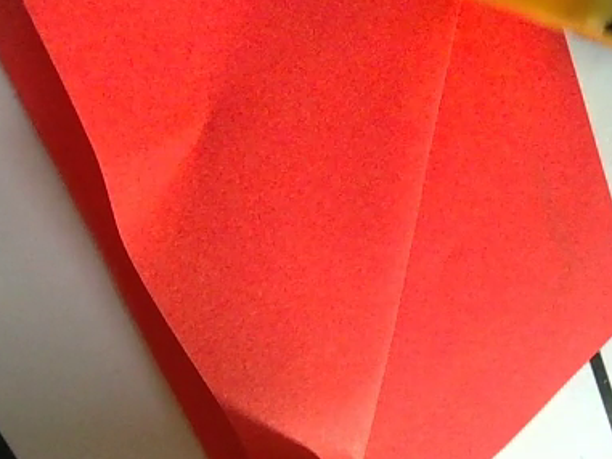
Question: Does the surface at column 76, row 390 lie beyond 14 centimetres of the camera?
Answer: no

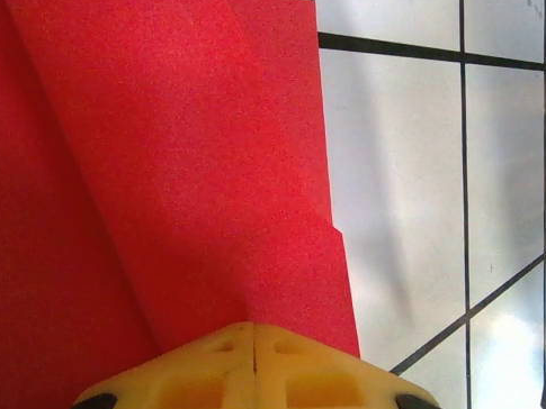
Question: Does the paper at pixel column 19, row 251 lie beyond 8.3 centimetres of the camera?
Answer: no

